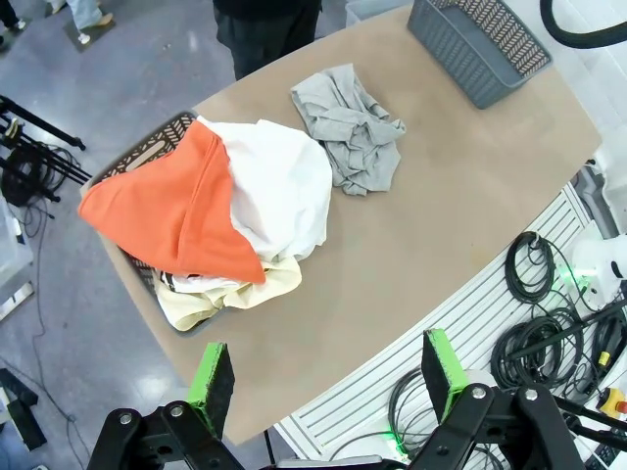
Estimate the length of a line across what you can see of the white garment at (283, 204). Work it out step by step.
Real size: about 22.7 cm
Endpoints: (257, 122), (302, 259)
Size in the image = sqrt((302 - 257)^2 + (259 - 122)^2) = 144 px
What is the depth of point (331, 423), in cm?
71.9
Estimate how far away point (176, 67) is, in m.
1.609
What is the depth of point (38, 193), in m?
1.461
